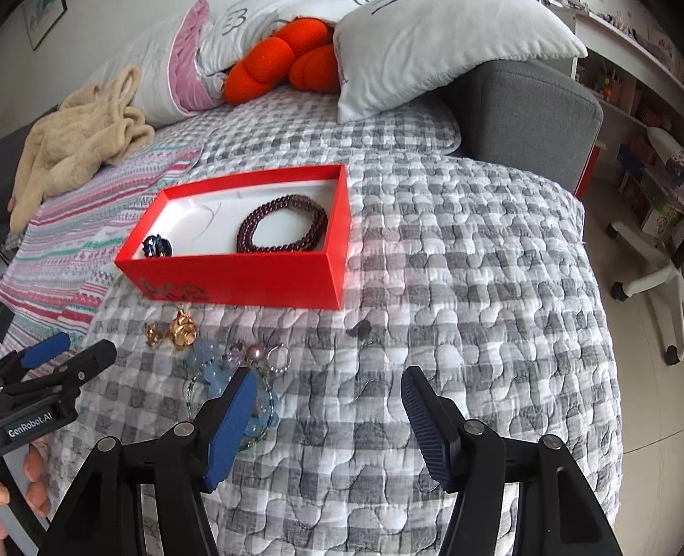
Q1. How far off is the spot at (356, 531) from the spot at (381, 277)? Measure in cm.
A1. Estimated: 16.7 cm.

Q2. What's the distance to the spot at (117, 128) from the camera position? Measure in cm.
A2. I'd estimate 49.7 cm.

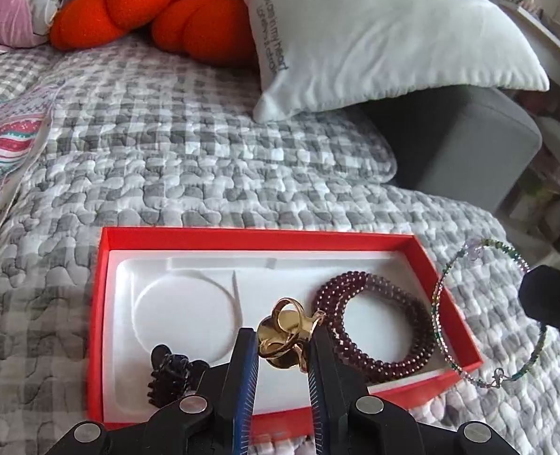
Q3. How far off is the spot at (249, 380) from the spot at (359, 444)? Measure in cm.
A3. Estimated: 3.6 cm.

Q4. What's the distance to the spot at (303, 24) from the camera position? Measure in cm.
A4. I'd estimate 36.7 cm.

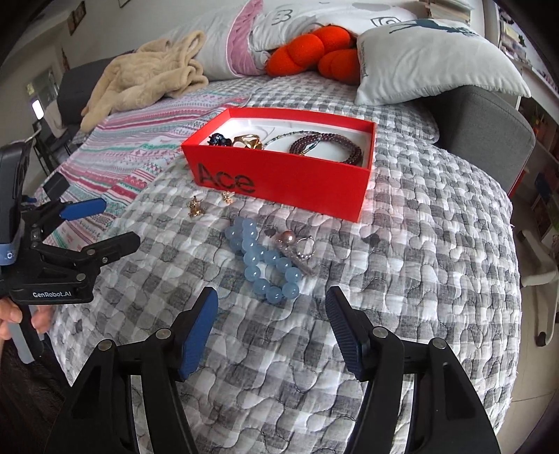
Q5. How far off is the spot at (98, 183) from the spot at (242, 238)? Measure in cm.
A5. Estimated: 50.3 cm.

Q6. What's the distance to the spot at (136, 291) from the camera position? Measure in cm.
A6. I'd estimate 15.6 cm.

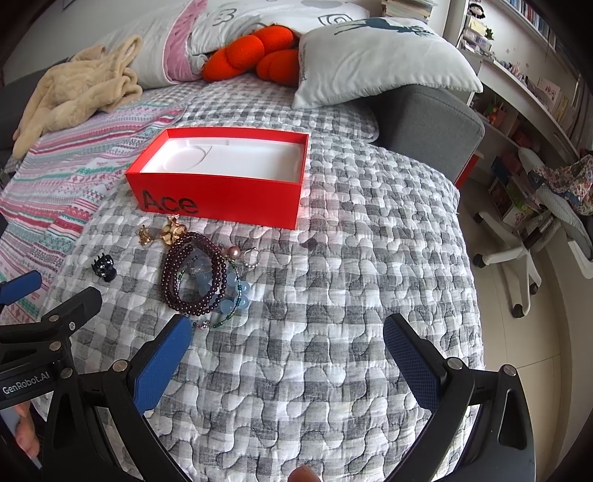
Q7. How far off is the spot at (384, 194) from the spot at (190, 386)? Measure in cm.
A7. Estimated: 28.9 cm.

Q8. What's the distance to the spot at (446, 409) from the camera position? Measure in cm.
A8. I'd estimate 4.0 cm.

